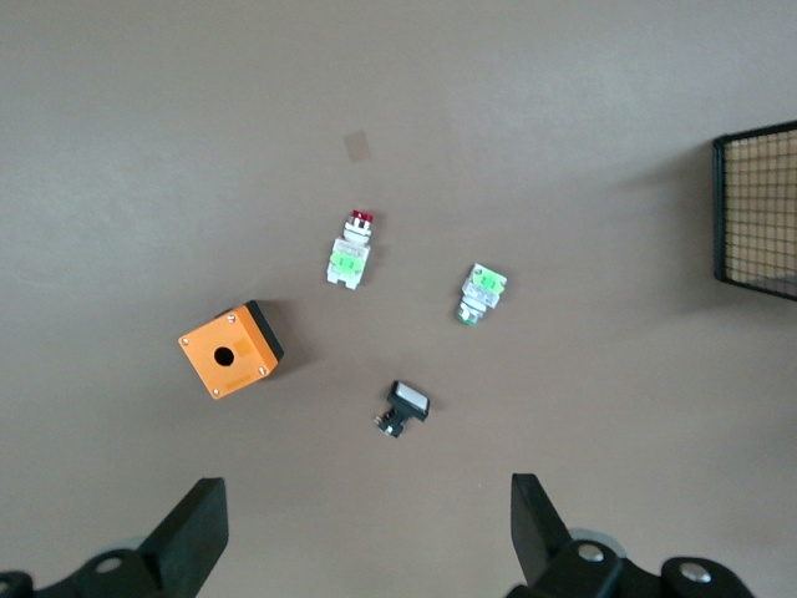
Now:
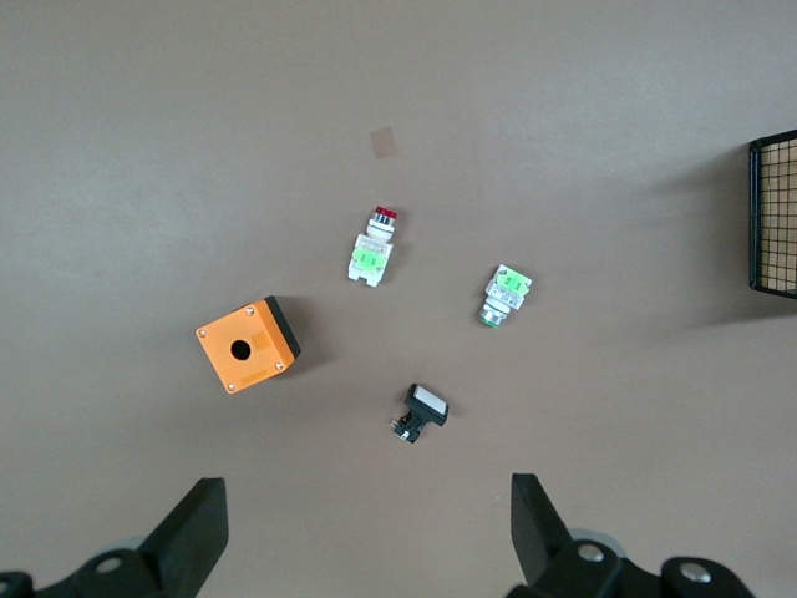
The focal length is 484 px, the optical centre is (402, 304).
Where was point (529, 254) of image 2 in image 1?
[504, 252]
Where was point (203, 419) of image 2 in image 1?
[190, 422]
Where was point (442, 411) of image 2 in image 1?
[424, 407]
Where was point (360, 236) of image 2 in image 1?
[337, 240]
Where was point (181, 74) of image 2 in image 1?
[150, 80]
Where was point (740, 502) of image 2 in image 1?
[707, 480]
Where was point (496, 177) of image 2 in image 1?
[469, 178]
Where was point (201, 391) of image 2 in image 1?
[186, 396]
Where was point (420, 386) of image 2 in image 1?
[401, 383]
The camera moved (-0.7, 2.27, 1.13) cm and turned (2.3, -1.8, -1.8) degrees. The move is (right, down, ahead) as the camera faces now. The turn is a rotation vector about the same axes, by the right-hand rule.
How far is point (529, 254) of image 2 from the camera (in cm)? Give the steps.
Match in image 1: (504, 252)
Lens distortion: small
Without the rotation = (504, 252) rotated by (-2.3, 1.8, 1.8) degrees = (521, 275)
Disparity in y = 275 - 254 = 21 px
Pixels from centre = 275 - 304 = -29 px
Depth = (focal length * move down - pixels from centre * move ahead) / disparity = (484 * 2.27 - (-29) * 1.13) / 21 = (1098.68 - (-32.77)) / 21 = 1131.45 / 21 = 53.9 cm
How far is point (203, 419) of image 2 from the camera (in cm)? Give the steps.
Match in image 1: (190, 422)
Lens distortion: small
Without the rotation = (190, 422) rotated by (-2.3, 1.8, 1.8) degrees = (202, 435)
Disparity in y = 435 - 419 = 16 px
Pixels from centre = 435 - 304 = 131 px
Depth = (focal length * move down - pixels from centre * move ahead) / disparity = (484 * 2.27 - 131 * 1.13) / 16 = (1098.68 - 148.03) / 16 = 950.65 / 16 = 59.4 cm
